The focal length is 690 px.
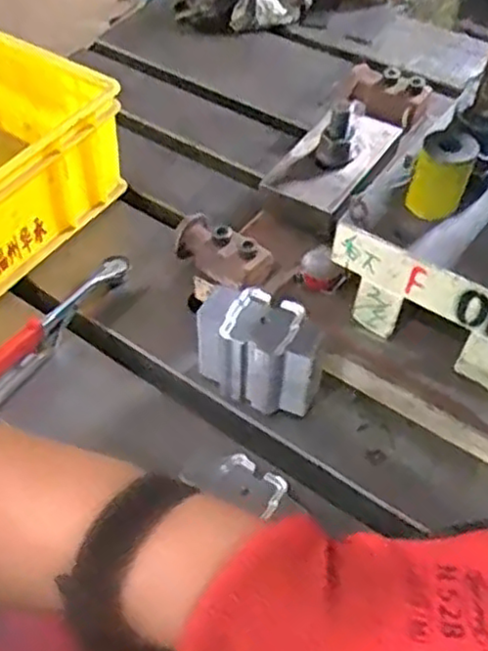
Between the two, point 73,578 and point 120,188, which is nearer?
point 73,578

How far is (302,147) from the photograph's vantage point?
2.470ft

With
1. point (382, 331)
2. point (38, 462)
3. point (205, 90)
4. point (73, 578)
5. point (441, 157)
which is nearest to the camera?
point (73, 578)

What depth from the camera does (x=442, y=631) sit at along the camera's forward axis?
0.20 metres

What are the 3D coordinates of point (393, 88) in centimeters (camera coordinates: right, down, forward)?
(16.6, -26.5, 86.3)

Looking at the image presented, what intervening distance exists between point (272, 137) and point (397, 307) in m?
0.37

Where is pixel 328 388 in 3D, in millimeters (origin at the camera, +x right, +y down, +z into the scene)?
(73, 58, 628)

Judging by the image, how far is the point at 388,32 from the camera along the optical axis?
1059 millimetres

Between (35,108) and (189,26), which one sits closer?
(35,108)

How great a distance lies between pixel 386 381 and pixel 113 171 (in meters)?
0.38

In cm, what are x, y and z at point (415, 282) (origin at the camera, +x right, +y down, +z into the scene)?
(13.5, -3.2, 58.7)

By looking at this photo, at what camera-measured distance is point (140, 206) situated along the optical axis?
2.643ft

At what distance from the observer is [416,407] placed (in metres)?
0.61

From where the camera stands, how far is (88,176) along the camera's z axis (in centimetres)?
75.0

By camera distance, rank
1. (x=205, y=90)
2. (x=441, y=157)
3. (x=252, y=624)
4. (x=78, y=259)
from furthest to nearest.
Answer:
1. (x=205, y=90)
2. (x=78, y=259)
3. (x=441, y=157)
4. (x=252, y=624)

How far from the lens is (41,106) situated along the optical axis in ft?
2.67

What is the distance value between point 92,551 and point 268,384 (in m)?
0.37

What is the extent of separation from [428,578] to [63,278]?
618 mm

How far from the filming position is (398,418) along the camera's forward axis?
617 millimetres

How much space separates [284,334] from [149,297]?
0.605 ft

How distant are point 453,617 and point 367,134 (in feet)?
2.10

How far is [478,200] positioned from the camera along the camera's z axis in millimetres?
617

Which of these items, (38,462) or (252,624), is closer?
(252,624)
